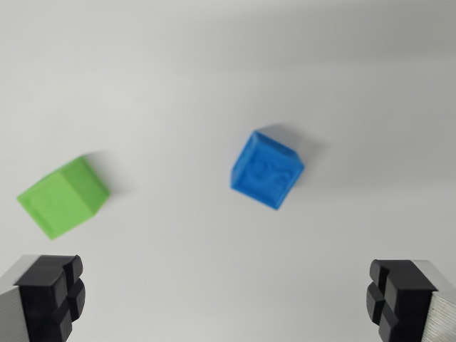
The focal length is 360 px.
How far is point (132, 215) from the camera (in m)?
0.416
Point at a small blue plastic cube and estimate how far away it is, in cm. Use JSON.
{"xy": [267, 169], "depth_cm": 34.7}
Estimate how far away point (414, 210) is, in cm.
41.4
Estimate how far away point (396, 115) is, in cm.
37.9
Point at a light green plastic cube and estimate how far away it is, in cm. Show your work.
Pixel: (62, 196)
Edges: (49, 174), (83, 222)
Size in the image = √((83 − 49)² + (222 − 174)²) = 59 px
Actual size ≈ 5.6 cm
Distance from the camera = focal length × actual size ÷ size in the image = 360 × 5.6 ÷ 59 = 34.2 cm
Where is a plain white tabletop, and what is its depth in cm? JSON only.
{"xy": [177, 85], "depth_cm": 36.9}
